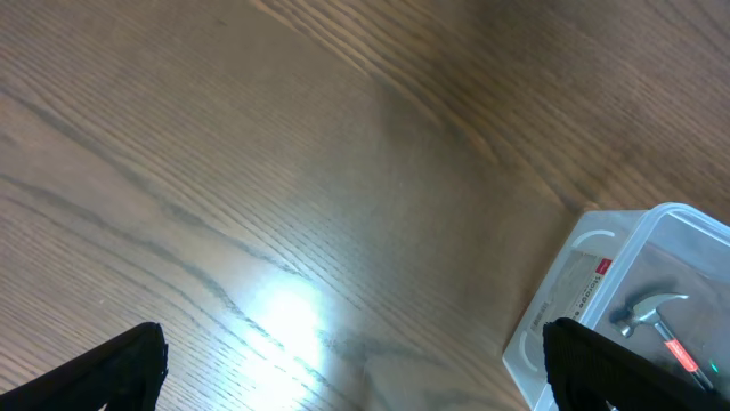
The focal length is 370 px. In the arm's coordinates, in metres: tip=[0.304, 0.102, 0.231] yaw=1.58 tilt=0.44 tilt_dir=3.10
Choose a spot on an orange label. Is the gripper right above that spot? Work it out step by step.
Orange label: pixel (673, 344)
Spot straight below the gripper: (359, 238)
Error right in the image ≈ 0.288 m
Error up in the image ≈ -0.093 m
Image right, in the arm's axes = (cos(yaw), sin(yaw)) = (cos(1.58), sin(1.58)) = (-0.009, 1.000)
Image up, in the arm's axes = (-sin(yaw), cos(yaw)) = (-1.000, -0.009)
Move = error right × image right + error up × image up = 0.288 × (-0.009, 1.000) + (-0.093) × (-1.000, -0.009) = (0.090, 0.289) m
Goal = tip + move = (0.304, 0.102) + (0.090, 0.289) = (0.394, 0.391) m
Length of the move = √(0.090² + 0.289²) = 0.303 m
Lined up (within 0.02 m)? 0.303 ≥ 0.02, so no
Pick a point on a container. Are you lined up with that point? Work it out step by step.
Container: pixel (634, 255)
Spot straight below the gripper: (359, 238)
Error right in the image ≈ 0.183 m
Error up in the image ≈ 0.001 m
Image right, in the arm's axes = (cos(yaw), sin(yaw)) = (cos(1.58), sin(1.58)) = (-0.009, 1.000)
Image up, in the arm's axes = (-sin(yaw), cos(yaw)) = (-1.000, -0.009)
Move = error right × image right + error up × image up = 0.183 × (-0.009, 1.000) + 0.001 × (-1.000, -0.009) = (-0.003, 0.183) m
Goal = tip + move = (0.304, 0.102) + (-0.003, 0.183) = (0.301, 0.285) m
Length of the move = √((-0.003)² + 0.183²) = 0.183 m
Lined up (within 0.02 m)? 0.183 ≥ 0.02, so no
